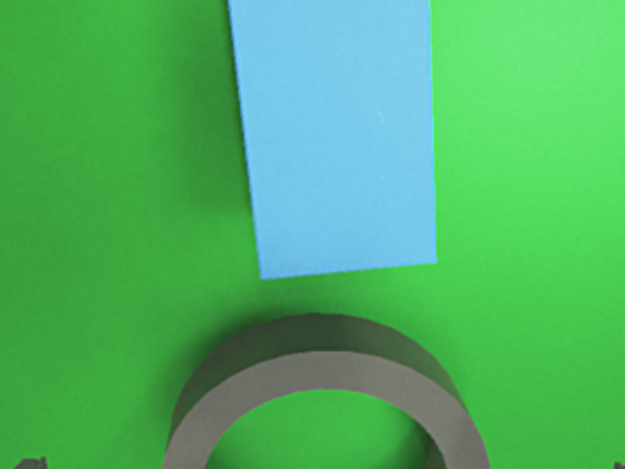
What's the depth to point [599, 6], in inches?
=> roughly 7.5 in
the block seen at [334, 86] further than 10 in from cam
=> no
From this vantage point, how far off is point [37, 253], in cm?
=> roughly 20.1 cm
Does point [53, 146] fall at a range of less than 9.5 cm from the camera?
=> no
